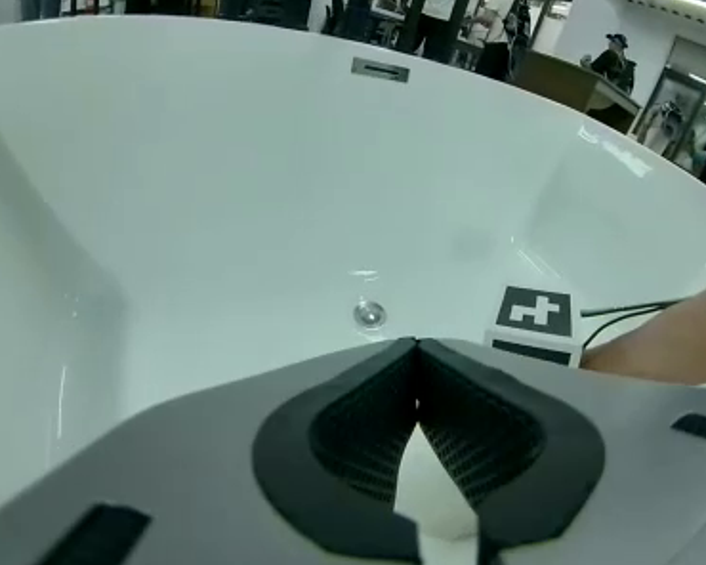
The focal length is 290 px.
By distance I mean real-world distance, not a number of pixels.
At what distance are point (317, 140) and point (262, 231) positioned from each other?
7.51 inches

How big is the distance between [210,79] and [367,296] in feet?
1.589

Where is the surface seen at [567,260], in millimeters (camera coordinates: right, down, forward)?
(601, -31, 685)

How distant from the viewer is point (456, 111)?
47.8cm

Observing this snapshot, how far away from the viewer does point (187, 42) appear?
28.8 centimetres

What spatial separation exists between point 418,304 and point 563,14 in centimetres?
730.5

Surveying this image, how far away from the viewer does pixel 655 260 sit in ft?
1.606

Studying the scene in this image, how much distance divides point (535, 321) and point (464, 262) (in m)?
0.588

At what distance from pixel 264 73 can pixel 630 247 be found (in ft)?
2.971

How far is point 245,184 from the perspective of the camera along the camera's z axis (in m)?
0.450

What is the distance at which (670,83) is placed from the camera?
210.8 centimetres

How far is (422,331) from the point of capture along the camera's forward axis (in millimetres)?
588

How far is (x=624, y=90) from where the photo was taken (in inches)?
33.30

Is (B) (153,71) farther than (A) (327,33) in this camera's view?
No

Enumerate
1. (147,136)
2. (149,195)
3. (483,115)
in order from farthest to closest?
(483,115)
(149,195)
(147,136)

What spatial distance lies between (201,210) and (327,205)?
217mm

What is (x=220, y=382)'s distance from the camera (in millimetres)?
457

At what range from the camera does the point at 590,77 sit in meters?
0.742

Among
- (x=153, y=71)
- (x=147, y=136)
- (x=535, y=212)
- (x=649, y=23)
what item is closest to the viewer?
(x=153, y=71)

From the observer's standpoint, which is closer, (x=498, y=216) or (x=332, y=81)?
(x=332, y=81)

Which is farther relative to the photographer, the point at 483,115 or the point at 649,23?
the point at 649,23

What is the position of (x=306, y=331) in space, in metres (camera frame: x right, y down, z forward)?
(-0.085, 0.089, 0.549)

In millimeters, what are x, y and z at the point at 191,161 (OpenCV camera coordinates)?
(-253, -169, 399)
